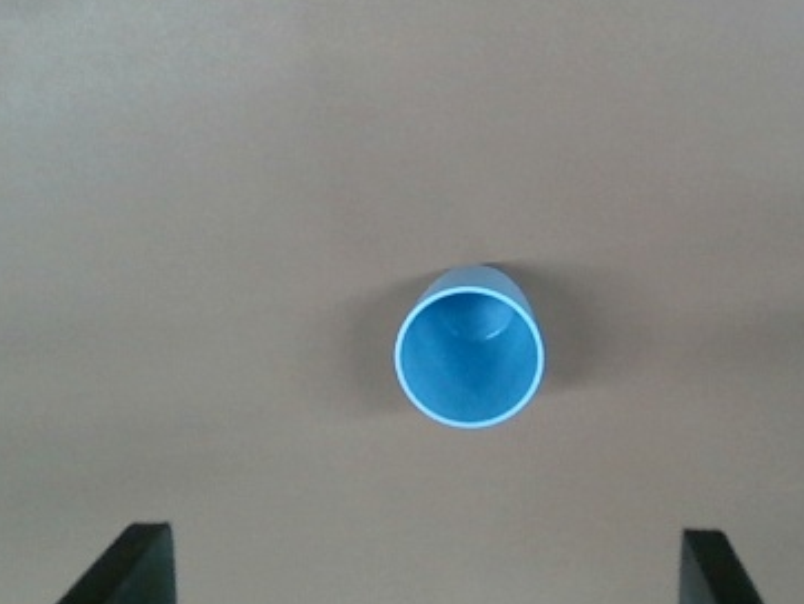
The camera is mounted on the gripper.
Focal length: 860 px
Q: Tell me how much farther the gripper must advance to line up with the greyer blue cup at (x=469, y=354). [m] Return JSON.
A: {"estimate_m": 0.364}
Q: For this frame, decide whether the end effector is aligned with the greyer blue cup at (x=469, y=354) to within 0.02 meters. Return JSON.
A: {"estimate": false}
